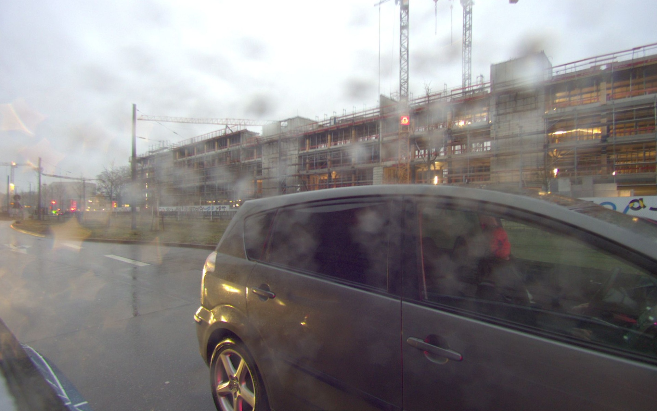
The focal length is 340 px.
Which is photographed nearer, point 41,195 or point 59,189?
point 59,189

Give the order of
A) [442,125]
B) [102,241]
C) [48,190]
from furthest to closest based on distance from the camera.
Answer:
1. [48,190]
2. [102,241]
3. [442,125]

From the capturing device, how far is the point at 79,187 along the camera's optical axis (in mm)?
37114

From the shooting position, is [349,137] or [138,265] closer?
[138,265]

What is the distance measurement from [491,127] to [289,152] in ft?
122

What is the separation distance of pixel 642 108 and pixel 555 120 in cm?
794

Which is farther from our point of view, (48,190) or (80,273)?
(48,190)

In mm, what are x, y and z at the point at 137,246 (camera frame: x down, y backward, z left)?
(1662, -13863, 7565)

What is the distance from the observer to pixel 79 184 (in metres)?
37.0

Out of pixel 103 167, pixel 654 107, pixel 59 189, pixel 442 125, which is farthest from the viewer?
pixel 59 189

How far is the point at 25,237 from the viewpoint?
62.8ft

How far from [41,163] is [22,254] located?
55293mm

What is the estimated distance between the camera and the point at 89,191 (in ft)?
123

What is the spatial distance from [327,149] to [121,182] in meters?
36.1

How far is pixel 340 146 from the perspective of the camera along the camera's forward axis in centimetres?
5854

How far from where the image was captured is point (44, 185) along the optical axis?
1986 inches

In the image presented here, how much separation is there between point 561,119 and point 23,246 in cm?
4462

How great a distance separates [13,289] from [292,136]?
60.4 m

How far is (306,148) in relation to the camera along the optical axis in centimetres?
6754

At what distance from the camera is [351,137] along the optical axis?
64156 mm

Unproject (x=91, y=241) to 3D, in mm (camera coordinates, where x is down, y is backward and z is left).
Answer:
(1640, -15414, 10451)

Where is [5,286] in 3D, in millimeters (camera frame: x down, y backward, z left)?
(1571, -6713, 6240)

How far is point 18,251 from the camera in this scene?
1240 cm
